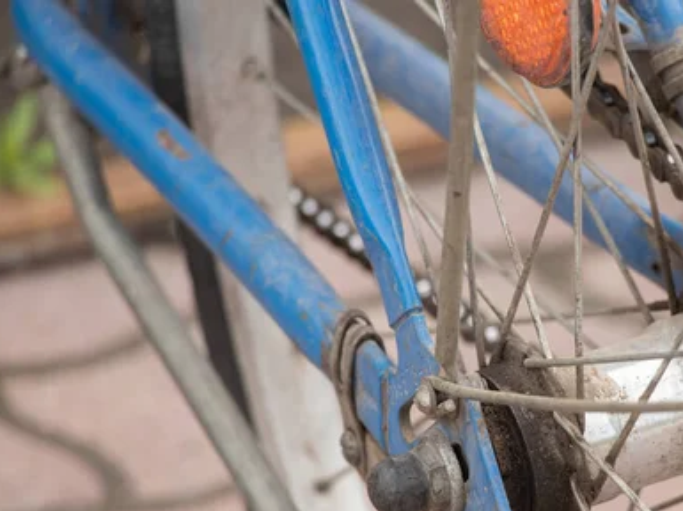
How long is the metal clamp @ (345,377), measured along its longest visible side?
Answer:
0.039 m.
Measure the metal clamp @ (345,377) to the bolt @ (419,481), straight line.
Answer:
0.055 m.
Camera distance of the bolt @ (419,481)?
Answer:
0.505 m.
